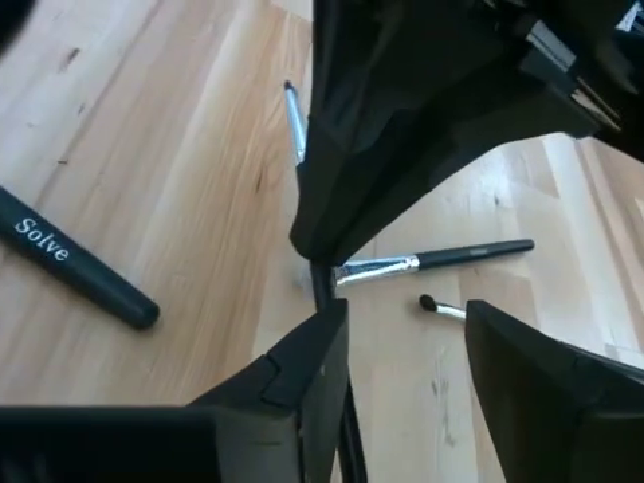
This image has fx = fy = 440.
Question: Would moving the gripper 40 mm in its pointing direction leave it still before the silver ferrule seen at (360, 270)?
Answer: yes

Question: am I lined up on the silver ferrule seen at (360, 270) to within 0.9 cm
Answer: no

